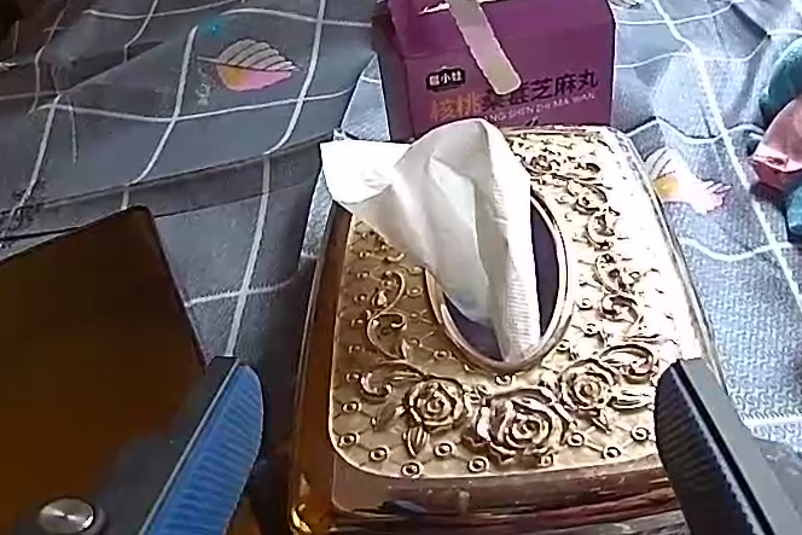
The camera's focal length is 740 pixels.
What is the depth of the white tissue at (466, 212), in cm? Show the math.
Actual span: about 4.2 cm
Edge pixels: (415, 265), (520, 159)
Span in pixels = sqrt((520 - 415)^2 + (265 - 159)^2) = 149 px
Distance = focal length * actual span / span in pixels = 740 * 4.2 / 149 = 20.9 cm
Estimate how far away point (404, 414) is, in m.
0.19
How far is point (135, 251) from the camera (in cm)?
37.7
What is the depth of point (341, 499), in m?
0.17
